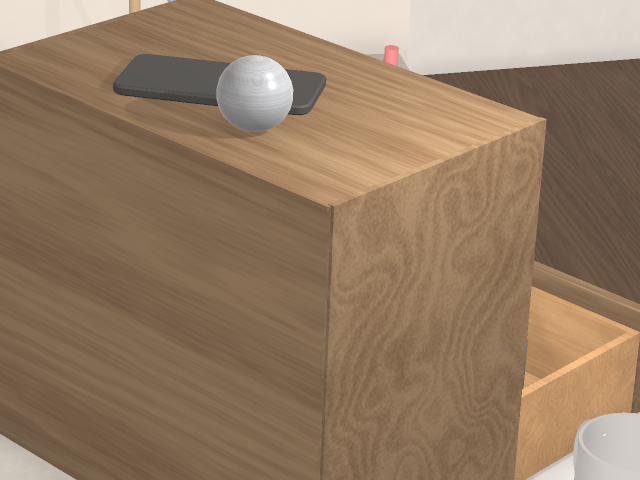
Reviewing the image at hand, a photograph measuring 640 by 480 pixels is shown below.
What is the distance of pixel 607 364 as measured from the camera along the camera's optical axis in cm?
179.9

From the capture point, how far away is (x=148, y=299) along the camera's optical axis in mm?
1600

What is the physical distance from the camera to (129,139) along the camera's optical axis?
1.557m

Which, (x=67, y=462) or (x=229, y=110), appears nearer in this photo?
(x=229, y=110)

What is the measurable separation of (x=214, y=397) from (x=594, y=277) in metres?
2.298

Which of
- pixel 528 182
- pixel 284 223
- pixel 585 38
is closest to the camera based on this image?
pixel 284 223

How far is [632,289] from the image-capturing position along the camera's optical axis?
12.336ft

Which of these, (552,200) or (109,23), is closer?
(109,23)

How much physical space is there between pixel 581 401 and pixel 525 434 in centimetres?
7.8

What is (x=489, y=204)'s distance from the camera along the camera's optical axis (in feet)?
5.136

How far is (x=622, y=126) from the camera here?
4468 millimetres

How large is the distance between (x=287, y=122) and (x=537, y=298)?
0.420 metres

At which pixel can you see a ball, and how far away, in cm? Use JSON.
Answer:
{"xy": [254, 93], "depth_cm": 150.5}

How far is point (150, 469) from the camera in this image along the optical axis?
5.462 ft

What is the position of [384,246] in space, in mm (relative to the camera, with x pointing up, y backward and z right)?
(-5, -1484, 47)

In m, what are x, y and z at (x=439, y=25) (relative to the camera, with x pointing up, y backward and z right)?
(0.486, -4.663, 0.271)

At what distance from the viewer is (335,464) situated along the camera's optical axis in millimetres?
1528

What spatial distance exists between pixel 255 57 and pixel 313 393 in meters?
0.252
